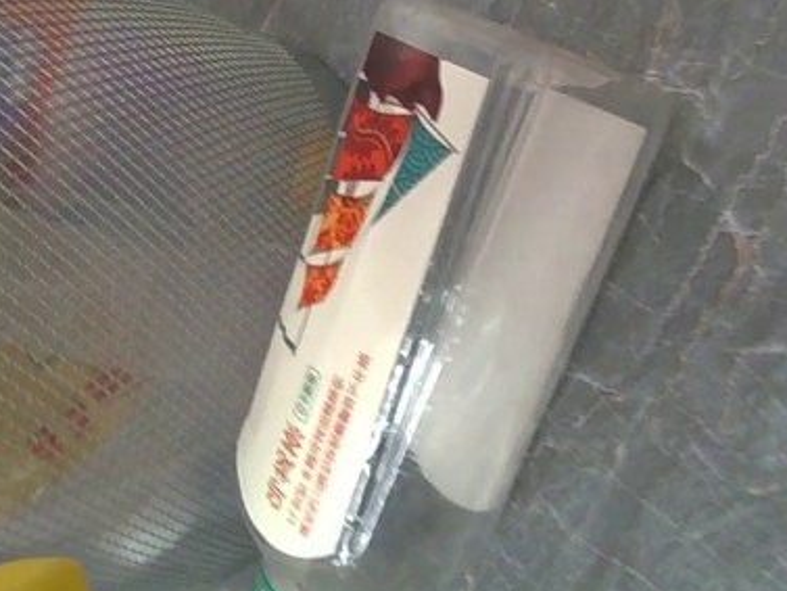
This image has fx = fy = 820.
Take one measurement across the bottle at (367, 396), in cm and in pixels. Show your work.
Physical size ~ 6.6 cm
Opposite edges: (266, 360), (524, 452)
Size in the image = sqrt((524 - 266)**2 + (452 - 360)**2) = 274 px
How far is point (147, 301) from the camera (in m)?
0.19
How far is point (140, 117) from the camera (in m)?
0.20
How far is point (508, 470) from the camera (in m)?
0.20
